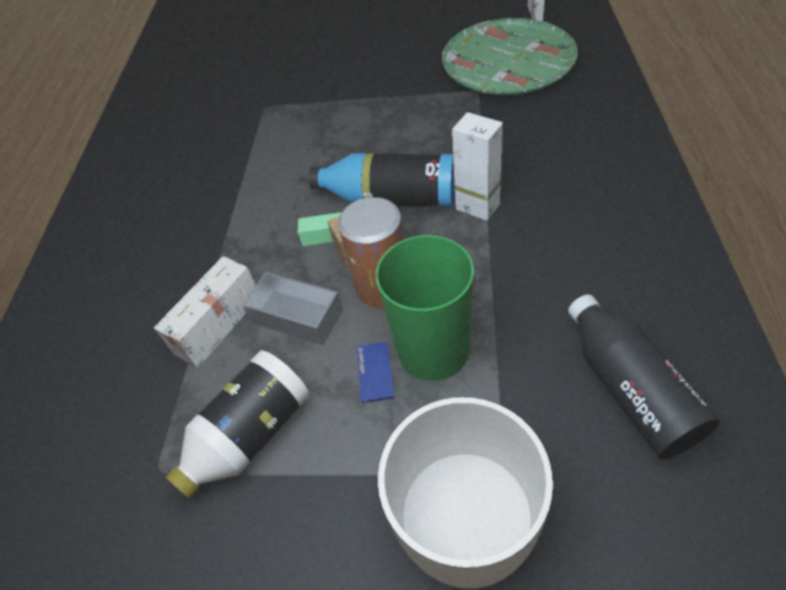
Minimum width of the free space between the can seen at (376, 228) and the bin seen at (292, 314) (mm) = 22
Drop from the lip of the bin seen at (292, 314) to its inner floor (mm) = 32
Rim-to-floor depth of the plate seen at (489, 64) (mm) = 16
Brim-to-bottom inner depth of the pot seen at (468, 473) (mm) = 96
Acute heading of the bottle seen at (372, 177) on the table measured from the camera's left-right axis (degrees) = 9
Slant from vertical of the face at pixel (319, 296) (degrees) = 1
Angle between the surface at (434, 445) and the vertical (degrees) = 5
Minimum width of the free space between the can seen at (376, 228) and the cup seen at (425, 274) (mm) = 30
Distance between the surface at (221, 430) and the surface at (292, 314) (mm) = 192
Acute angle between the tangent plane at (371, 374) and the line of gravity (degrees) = 90
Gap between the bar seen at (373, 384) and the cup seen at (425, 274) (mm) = 9
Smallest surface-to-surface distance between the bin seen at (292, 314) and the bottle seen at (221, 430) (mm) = 55
